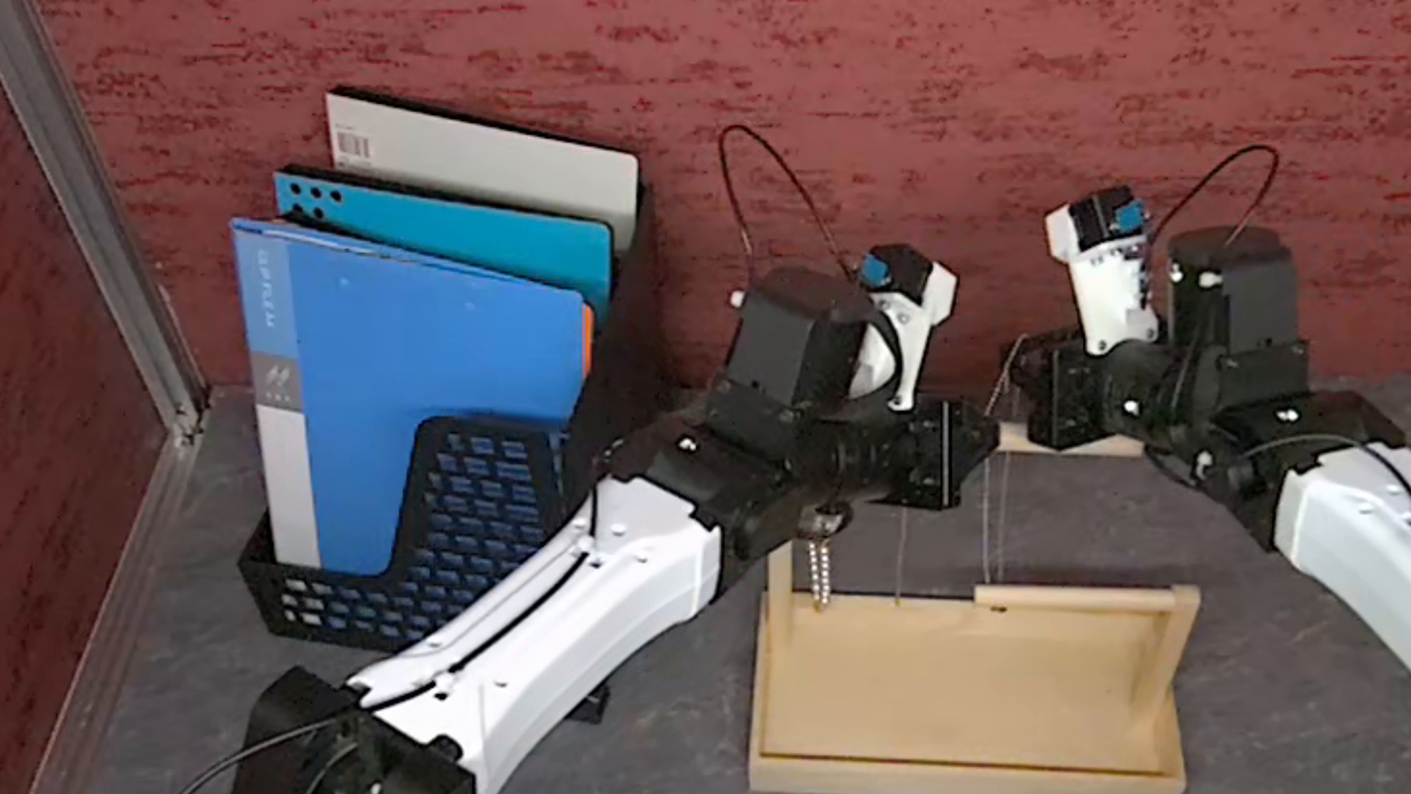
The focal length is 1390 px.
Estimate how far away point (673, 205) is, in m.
1.113
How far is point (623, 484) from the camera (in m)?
0.647
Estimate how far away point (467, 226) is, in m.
0.936
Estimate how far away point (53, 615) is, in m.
1.067
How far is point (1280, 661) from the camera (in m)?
1.064
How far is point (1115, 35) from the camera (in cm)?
99.1
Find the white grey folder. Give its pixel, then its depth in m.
(475, 162), 0.997 m
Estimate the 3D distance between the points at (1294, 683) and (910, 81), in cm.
53.4
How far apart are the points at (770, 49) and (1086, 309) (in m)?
0.342
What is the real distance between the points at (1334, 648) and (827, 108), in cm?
56.9
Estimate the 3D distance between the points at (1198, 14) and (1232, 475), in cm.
45.4
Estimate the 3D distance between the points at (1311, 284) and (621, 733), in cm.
69.3
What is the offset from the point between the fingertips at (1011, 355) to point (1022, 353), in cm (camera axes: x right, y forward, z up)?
0.4, -2.0, -0.1
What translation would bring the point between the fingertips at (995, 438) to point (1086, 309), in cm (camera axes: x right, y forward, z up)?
4.6, -4.7, 7.3
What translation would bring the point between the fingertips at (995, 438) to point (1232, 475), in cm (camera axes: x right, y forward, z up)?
9.1, -17.5, -3.0
